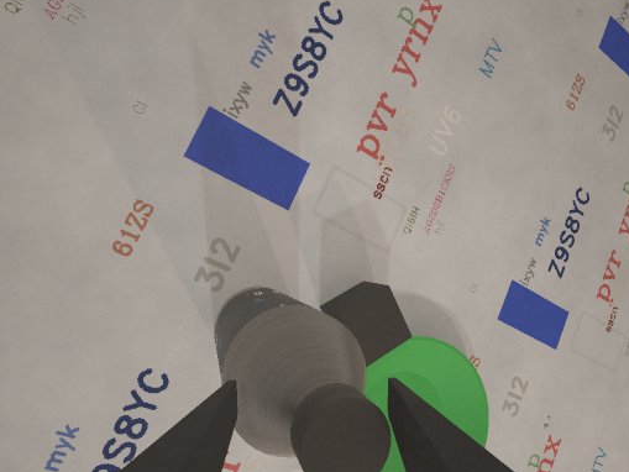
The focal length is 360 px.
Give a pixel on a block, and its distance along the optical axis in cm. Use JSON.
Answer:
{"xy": [370, 318], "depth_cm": 25.9}

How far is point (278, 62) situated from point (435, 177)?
0.556ft

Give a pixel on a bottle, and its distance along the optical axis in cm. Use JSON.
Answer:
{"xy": [286, 372], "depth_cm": 13.1}

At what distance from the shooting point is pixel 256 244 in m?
0.282

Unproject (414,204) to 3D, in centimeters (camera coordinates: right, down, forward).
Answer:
(9.2, -2.8, 32.8)

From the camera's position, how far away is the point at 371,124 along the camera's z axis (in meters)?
0.318

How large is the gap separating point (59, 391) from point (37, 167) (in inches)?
5.95

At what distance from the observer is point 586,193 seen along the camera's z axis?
0.395 meters

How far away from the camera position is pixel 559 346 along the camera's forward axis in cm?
37.4

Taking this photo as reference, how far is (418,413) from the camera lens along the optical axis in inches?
3.88

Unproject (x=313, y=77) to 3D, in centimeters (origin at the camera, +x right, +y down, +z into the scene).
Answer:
(-0.1, -13.0, 30.4)

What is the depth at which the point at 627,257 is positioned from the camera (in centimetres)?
41.1

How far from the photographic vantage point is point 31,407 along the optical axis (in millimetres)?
231

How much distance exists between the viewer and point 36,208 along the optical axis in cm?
23.9

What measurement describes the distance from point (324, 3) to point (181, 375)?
320 millimetres

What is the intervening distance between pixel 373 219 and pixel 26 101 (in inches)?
10.34
